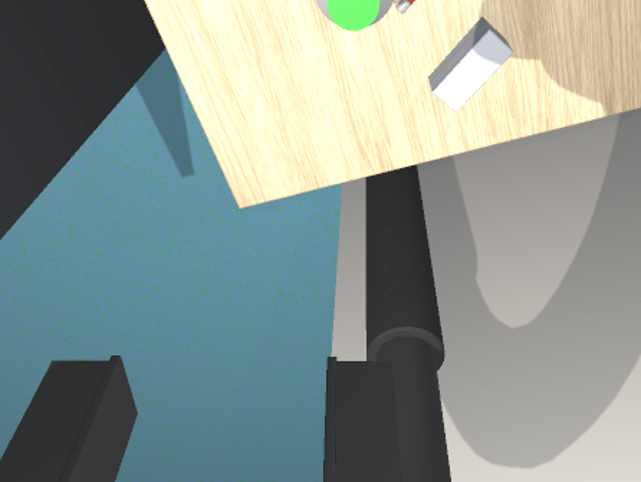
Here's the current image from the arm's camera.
Question: which of the spot at pixel <562, 356> and the block at <469, 65> does the camera see from farther away
Use a full sentence.
Answer: Comparing the spot at pixel <562, 356> with the block at <469, 65>, the object at greater depth is the spot at pixel <562, 356>.

Question: Depth-wise, the spot at pixel <554, 81> or the spot at pixel <42, 357>: which comes first? Use a full sentence.
Answer: In this photo, of the spot at pixel <554, 81> and the spot at pixel <42, 357>, the one closer to the camera is the spot at pixel <554, 81>.

Question: What's the depth of the spot at pixel <635, 287> in this frame? A rough figure will do. Tell me briefly.
Answer: The spot at pixel <635, 287> sits 81cm from the camera.

Question: What is the depth value of the spot at pixel <25, 118>? A rough figure will do. Tell me briefly.
Answer: The spot at pixel <25, 118> is at a depth of 89cm.

Question: I need to know which of the spot at pixel <170, 301> and the spot at pixel <109, 15> is farther from the camera. Use a full sentence.
Answer: In terms of distance to the camera, between the spot at pixel <170, 301> and the spot at pixel <109, 15> the larger belongs to the spot at pixel <170, 301>.

Question: How far would I have to move to get from the spot at pixel <170, 301> to the block at <469, 65> in a straight line? A rough figure will do. Use a full sentence.
Answer: The vector from the spot at pixel <170, 301> to the block at <469, 65> has a length of 156cm.

